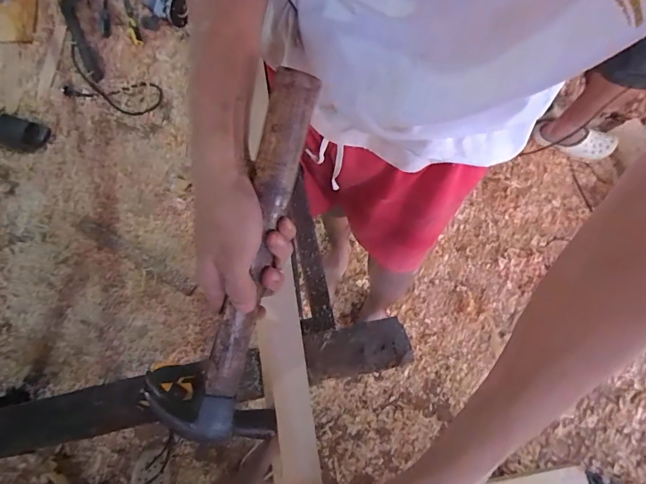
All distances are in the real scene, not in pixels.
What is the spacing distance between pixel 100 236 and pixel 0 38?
1.053 meters

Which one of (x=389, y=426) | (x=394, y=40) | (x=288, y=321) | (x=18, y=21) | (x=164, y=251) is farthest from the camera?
(x=18, y=21)

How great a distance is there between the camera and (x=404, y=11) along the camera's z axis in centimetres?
28.6

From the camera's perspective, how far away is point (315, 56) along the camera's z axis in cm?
36.0

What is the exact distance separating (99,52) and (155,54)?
24.6cm

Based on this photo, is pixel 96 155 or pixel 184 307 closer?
pixel 184 307

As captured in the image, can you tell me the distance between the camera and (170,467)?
113.8cm

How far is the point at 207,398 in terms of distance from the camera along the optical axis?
0.360 metres

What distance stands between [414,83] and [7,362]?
4.743ft

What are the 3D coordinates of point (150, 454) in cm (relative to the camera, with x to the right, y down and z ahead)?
(-50.7, 62.3, 115.1)

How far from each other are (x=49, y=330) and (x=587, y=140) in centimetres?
193.7

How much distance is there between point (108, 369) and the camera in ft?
3.997

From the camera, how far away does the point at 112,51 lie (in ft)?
5.200

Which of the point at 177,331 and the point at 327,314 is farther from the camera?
the point at 177,331

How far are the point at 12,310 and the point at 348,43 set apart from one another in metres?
1.395

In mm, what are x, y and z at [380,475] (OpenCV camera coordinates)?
(170, 688, 1175)

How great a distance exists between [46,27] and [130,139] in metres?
0.681

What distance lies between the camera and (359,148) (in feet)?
1.532

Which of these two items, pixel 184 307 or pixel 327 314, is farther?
pixel 184 307

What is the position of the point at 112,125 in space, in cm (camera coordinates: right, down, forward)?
(-80.2, -44.4, 148.9)

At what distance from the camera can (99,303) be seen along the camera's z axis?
1265 millimetres

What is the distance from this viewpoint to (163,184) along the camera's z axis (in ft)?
4.688

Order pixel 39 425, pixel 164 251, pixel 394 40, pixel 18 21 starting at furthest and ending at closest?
pixel 18 21 → pixel 164 251 → pixel 39 425 → pixel 394 40
